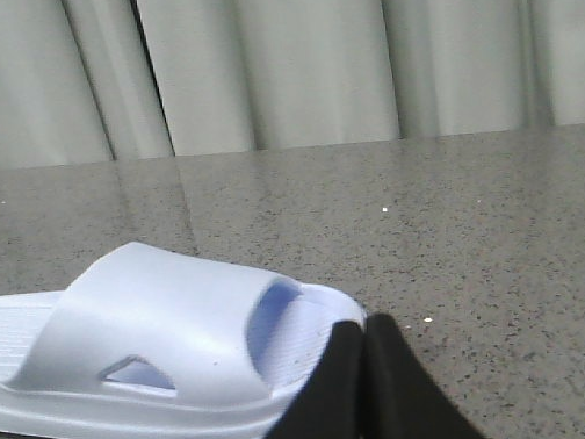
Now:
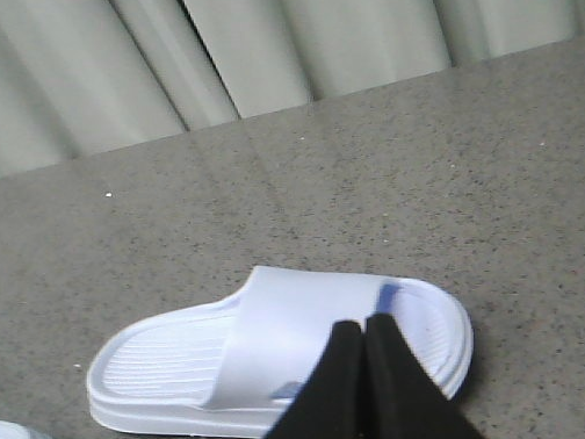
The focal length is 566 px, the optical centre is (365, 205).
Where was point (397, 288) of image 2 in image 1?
[295, 294]
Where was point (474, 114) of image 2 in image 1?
[414, 173]
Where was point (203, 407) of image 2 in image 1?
[10, 385]
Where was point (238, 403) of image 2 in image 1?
[56, 384]
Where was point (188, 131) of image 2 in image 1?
[114, 160]
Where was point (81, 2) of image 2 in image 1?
[36, 7]
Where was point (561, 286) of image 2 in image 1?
[479, 317]
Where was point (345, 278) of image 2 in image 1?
[234, 267]
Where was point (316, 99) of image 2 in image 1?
[259, 148]
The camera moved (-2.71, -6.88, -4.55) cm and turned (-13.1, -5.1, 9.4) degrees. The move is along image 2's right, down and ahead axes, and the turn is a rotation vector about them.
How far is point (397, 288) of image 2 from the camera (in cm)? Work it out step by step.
Same point in image 1: (295, 294)
Lens distortion: small
Corrected for the turn = (295, 294) rotated by (13.1, 5.1, -9.4) degrees = (351, 170)
Parallax in y = 170 - 288 = -118 px
Pixels from centre = 170 - 205 = -35 px
Depth = (focal length · move down - pixels from centre · move ahead) / parallax = (566 · (-6.88) - (-35) · (-4.55)) / (-118) = (-3894.08 - 159.25) / (-118) = -4053.33 / (-118) = 34.4 cm
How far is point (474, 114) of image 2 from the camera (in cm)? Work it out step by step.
Same point in image 1: (414, 173)
Lens distortion: small
Corrected for the turn = (414, 173) rotated by (13.1, 5.1, -9.4) degrees = (451, 26)
Parallax in y = 26 - 114 = -88 px
Pixels from centre = 26 - 205 = -179 px
Depth = (focal length · move down - pixels from centre · move ahead) / parallax = (566 · (-6.88) - (-179) · (-4.55)) / (-88) = (-3894.08 - 814.45) / (-88) = -4708.53 / (-88) = 53.5 cm
